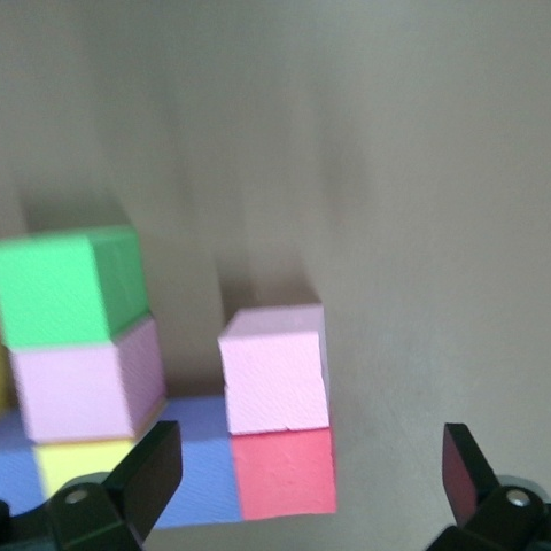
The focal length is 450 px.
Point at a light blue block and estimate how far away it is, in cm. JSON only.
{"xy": [204, 499], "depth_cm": 26.8}
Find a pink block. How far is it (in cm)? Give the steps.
Position in the image: (273, 347)
Opposite edges: (224, 373), (327, 365)
Span in pixels = sqrt((327 - 224)^2 + (373 - 365)^2) = 103 px
Real span ≈ 5.6 cm
Distance from the camera = focal length * real span / span in pixels = 450 * 5.6 / 103 = 24.5 cm
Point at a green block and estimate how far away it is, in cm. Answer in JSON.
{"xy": [67, 287], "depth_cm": 24.6}
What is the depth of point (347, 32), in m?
0.279
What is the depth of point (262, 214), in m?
0.300
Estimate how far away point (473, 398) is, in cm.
33.0
